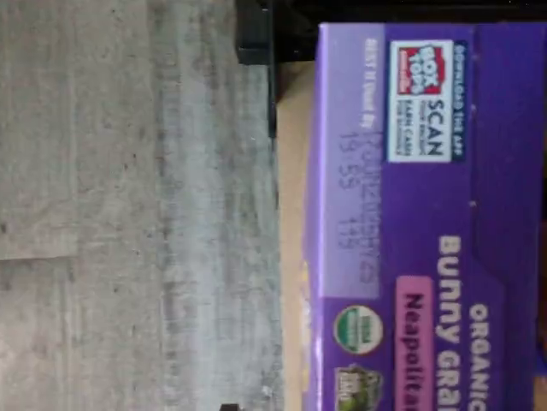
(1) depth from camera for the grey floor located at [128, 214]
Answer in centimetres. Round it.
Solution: 38
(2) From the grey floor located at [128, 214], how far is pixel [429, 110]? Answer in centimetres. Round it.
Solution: 31
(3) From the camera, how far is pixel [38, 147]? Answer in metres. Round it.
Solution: 0.38
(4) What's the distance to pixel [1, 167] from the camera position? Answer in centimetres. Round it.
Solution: 38
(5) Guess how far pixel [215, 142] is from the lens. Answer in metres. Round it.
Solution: 0.38
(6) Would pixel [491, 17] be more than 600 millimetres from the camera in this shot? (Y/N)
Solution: N
